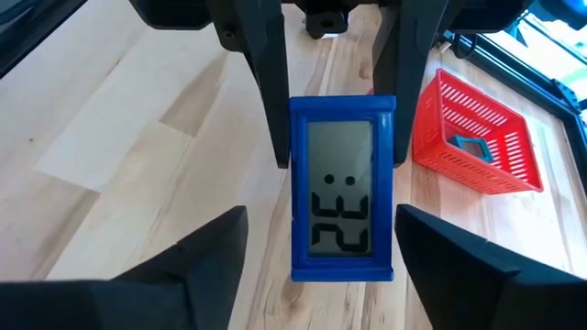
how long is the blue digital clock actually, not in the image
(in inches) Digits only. 2.4
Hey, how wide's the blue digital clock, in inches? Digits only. 1.3
